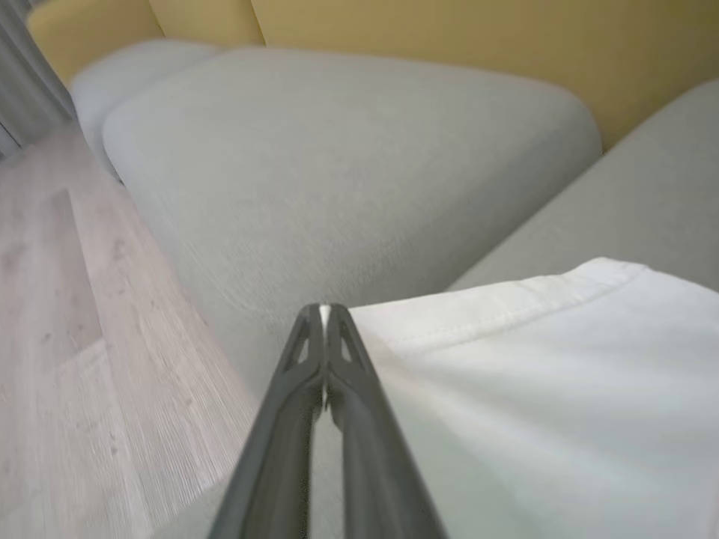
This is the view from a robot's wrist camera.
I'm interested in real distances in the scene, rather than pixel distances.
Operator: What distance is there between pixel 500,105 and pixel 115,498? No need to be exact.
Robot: around 34 inches
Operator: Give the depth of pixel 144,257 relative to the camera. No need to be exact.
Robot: around 42 inches
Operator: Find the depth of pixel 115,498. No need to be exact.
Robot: around 22 inches
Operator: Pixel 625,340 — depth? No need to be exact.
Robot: around 9 inches
